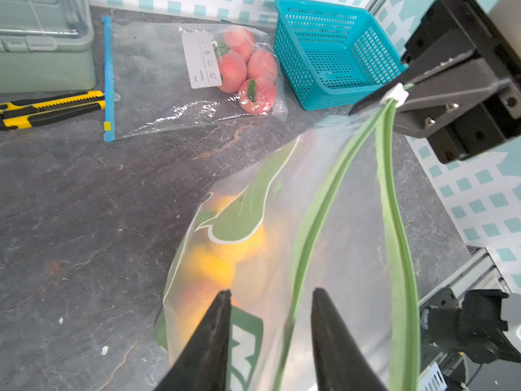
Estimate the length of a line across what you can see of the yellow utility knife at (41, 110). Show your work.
Physical span ≈ 3.9 cm
Edge pixels: (40, 98), (43, 125)
Apparent span = sqrt((43 - 40)^2 + (125 - 98)^2) = 27 px
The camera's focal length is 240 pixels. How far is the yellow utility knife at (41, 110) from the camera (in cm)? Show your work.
Distance = focal length * physical span / apparent span = 240 * 3.9 / 27 = 34.7 cm
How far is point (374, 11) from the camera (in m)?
0.794
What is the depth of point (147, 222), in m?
0.354
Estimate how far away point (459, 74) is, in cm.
15.0
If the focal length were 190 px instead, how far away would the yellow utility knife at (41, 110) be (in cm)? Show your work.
Distance = focal length * physical span / apparent span = 190 * 3.9 / 27 = 27.4 cm
